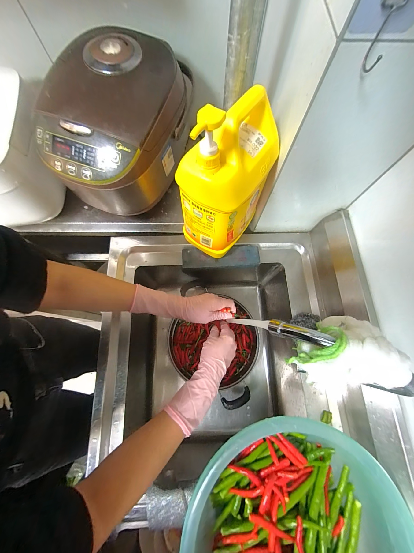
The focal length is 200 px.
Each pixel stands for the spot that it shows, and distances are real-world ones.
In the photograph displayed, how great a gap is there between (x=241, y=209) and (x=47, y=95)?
0.419 m

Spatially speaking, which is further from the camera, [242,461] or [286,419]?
[242,461]

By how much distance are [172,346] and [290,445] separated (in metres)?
0.429

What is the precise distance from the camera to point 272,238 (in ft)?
1.881

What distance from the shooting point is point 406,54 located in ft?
0.720

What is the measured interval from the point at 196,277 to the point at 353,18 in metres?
0.588

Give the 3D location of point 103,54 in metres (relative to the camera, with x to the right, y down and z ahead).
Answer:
(-0.187, -0.402, 0.364)

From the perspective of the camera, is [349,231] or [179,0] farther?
[179,0]

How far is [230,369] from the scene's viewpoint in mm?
680

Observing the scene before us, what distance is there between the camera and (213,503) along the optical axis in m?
0.383

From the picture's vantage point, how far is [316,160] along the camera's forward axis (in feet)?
1.155

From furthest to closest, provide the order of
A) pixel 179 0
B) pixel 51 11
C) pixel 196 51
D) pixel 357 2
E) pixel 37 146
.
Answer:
pixel 196 51 > pixel 179 0 > pixel 51 11 > pixel 37 146 > pixel 357 2

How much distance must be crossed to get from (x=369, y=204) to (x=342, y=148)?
0.358m

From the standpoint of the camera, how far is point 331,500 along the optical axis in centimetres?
36.7

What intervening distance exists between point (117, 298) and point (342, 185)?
485mm

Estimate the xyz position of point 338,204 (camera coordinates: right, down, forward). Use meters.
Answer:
(0.306, -0.167, 0.467)

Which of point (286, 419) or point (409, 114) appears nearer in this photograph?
point (409, 114)

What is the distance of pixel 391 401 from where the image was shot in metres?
0.379

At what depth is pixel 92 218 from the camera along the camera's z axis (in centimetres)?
56.7

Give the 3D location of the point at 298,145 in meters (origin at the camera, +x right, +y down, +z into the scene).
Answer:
(0.148, -0.210, 0.323)

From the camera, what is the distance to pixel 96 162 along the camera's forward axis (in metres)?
0.372

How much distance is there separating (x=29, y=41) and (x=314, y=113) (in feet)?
2.373

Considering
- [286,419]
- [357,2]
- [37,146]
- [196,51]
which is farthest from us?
[196,51]
